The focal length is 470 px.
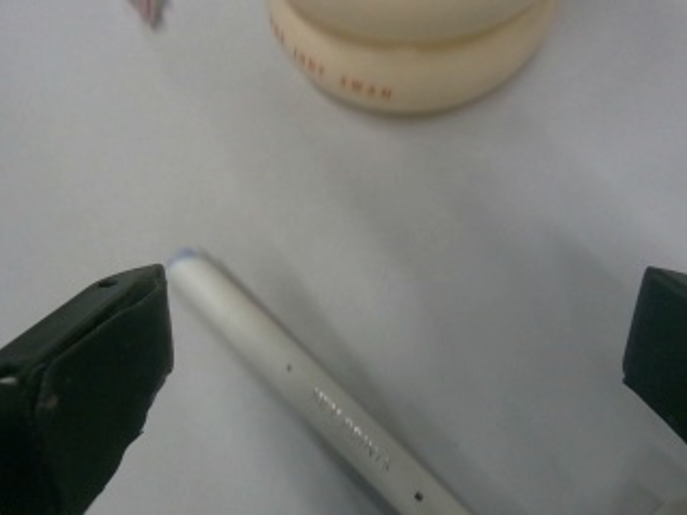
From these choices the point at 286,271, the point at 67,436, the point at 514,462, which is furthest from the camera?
the point at 286,271

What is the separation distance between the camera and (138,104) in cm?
18.1

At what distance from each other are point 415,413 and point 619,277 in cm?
7.7

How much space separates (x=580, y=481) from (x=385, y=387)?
0.195ft

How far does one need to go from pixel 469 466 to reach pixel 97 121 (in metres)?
0.179

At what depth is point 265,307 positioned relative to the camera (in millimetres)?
151

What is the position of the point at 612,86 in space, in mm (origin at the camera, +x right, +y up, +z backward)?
(98, 62, -168)

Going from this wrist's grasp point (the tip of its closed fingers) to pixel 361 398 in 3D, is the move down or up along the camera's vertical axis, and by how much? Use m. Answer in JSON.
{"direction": "down", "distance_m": 0.034}

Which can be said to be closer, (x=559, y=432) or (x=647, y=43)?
(x=559, y=432)

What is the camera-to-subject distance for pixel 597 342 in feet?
0.457

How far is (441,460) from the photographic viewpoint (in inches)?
5.22

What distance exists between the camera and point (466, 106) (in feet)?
0.557

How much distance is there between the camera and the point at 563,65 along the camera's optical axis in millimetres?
172

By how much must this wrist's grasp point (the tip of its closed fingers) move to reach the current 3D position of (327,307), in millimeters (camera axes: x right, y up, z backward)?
(-15, -8, -37)

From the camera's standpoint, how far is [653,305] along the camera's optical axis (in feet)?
0.263

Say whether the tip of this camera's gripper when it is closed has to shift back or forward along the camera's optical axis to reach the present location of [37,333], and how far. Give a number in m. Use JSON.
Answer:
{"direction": "back", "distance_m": 0.048}

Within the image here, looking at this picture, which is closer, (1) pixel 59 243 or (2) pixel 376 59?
(2) pixel 376 59

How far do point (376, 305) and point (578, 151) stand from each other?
89mm

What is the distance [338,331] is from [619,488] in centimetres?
9.0

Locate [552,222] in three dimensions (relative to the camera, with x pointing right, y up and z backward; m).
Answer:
(0.069, 0.012, -0.153)

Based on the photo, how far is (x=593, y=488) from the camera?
12.7cm

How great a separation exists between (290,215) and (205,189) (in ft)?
0.109

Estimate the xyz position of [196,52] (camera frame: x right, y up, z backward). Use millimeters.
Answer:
(-59, 83, -187)

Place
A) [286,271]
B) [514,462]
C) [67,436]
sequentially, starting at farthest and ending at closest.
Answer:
[286,271], [514,462], [67,436]

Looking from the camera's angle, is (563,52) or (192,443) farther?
(563,52)

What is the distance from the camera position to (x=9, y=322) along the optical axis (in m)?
0.156

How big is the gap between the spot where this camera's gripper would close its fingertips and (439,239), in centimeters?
4.9
